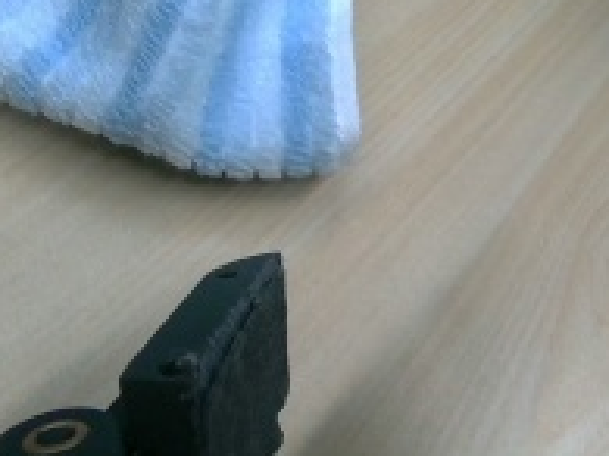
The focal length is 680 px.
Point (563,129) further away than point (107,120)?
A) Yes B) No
A
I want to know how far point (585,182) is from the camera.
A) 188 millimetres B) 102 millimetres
A
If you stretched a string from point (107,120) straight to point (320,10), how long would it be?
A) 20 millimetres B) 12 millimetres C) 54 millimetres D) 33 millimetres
C
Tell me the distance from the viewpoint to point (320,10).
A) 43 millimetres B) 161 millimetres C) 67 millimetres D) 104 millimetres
B
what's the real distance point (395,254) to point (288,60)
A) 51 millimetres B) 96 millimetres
A
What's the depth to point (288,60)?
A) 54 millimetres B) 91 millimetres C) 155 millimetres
C
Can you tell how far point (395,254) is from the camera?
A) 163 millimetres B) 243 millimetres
A
